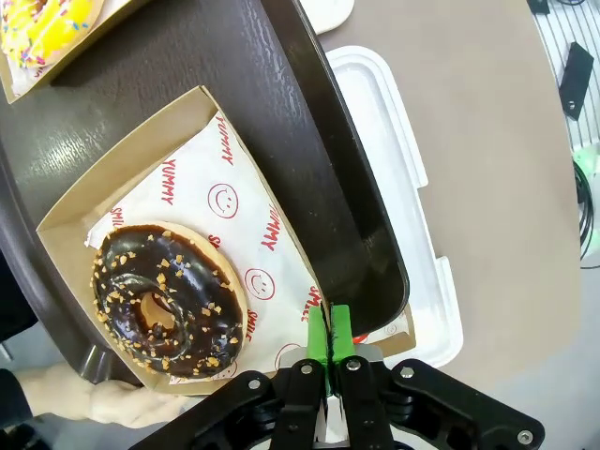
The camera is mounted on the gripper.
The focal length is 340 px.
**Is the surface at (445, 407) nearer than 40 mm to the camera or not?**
No.

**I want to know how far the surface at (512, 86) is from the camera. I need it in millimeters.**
350

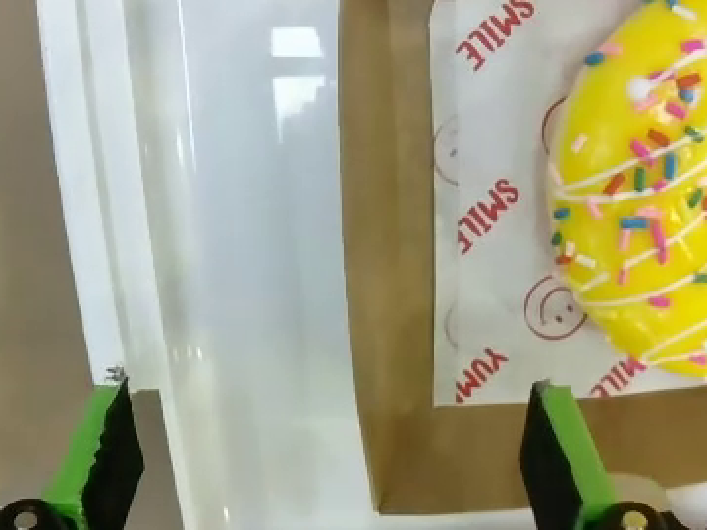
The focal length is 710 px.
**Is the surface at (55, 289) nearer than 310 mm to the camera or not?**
Yes.

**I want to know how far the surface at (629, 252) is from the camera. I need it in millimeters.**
142

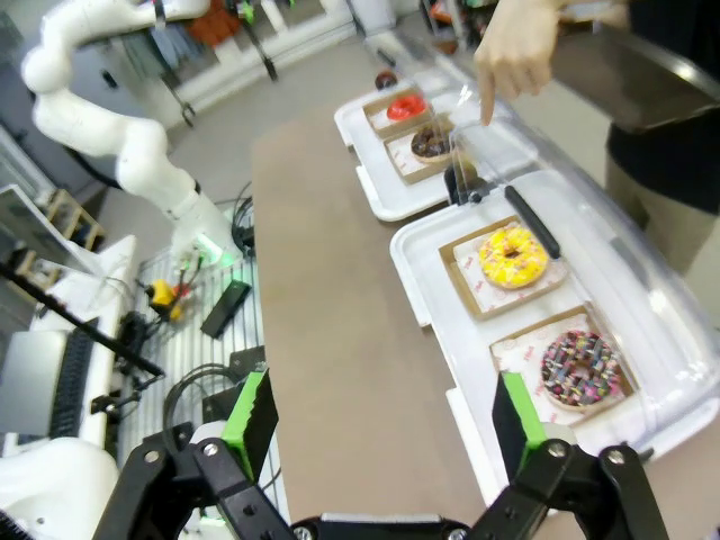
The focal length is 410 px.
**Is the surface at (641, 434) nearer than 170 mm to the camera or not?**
No.

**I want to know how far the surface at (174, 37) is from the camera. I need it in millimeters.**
3057

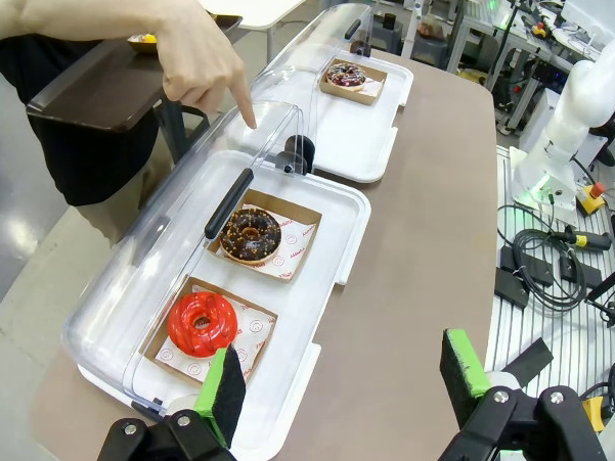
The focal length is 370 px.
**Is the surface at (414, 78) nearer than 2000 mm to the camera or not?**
Yes.

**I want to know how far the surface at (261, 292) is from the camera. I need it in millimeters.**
523

